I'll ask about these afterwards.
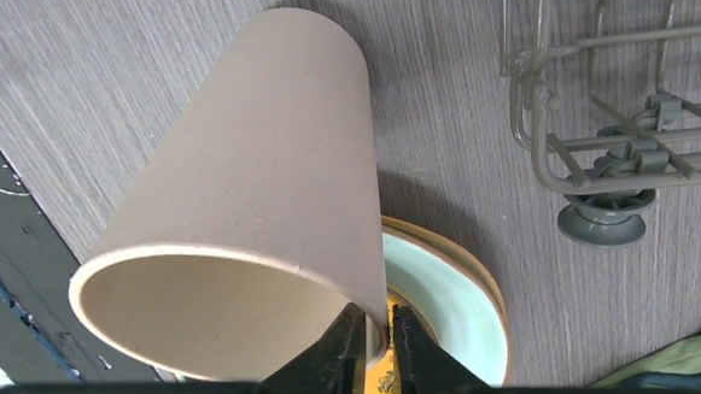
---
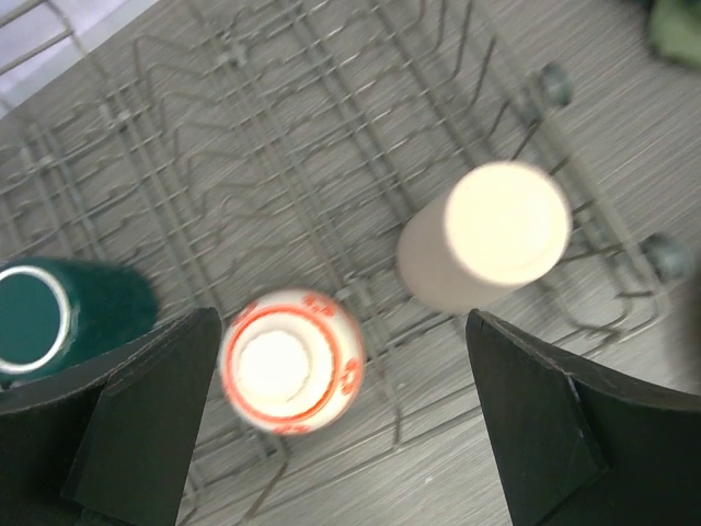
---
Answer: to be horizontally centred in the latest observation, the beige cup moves left.
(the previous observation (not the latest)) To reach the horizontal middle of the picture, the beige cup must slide right.
